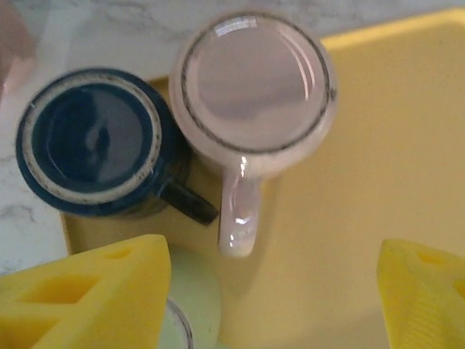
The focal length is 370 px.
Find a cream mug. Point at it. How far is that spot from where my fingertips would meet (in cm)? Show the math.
Where the fingertips would meet: at (275, 256), depth ~ 9.5 cm
Cream mug: at (252, 83), depth ~ 17.9 cm
Ahead = object depth - fingertip depth = 17.9 - 9.5 = 8.4 cm
Right of the fingertips ~ -1.0 cm
Down from the fingertips ~ -5.8 cm
Straight-line distance = sqrt(ahead**2 + right**2 + down**2) = sqrt(8.4**2 + (-1.0)**2 + (-5.8)**2) = 10.3 cm
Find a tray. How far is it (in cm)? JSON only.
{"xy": [432, 158], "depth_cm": 30.5}
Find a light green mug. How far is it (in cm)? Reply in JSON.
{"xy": [188, 345], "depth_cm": 16.3}
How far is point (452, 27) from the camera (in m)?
0.331
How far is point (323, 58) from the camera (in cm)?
18.5
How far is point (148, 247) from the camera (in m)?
0.082
